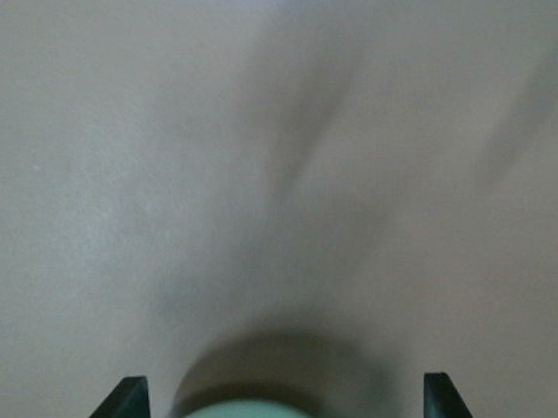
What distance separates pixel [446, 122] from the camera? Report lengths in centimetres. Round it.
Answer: approximately 20 centimetres
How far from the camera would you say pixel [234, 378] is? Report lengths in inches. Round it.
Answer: approximately 10 inches
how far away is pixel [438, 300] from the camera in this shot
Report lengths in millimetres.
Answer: approximately 239 millimetres
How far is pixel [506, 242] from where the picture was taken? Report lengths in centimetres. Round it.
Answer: approximately 22 centimetres
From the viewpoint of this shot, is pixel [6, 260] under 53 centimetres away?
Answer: yes
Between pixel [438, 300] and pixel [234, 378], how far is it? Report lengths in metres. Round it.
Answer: approximately 0.12 metres
